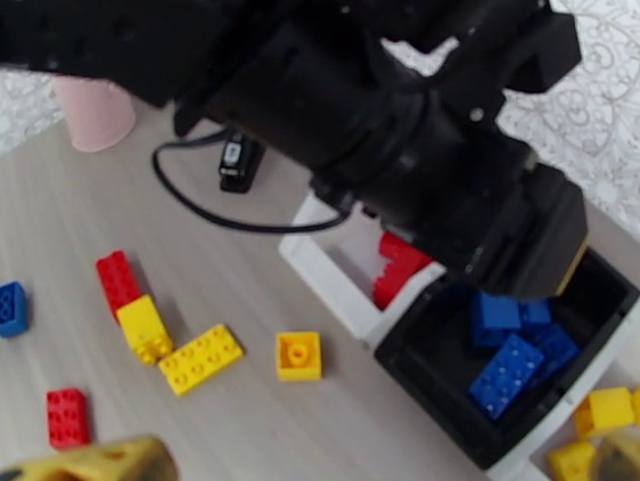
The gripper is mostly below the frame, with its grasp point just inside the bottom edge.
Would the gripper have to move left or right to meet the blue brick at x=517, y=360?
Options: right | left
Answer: right
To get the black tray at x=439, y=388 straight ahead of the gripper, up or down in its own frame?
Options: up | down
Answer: down
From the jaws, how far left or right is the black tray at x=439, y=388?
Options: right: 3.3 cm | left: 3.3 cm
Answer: right: 3.3 cm
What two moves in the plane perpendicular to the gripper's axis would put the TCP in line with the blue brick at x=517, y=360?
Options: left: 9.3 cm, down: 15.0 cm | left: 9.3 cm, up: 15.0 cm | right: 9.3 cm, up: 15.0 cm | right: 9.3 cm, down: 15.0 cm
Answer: right: 9.3 cm, down: 15.0 cm
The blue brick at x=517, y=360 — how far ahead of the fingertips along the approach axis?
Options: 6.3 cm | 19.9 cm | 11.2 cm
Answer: 19.9 cm
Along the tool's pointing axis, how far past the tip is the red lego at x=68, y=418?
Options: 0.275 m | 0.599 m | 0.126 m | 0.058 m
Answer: 0.126 m
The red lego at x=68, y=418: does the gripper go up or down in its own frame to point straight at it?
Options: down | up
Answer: down
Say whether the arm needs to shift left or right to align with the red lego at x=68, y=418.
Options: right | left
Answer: left
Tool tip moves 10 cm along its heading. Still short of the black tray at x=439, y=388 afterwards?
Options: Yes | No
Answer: Yes
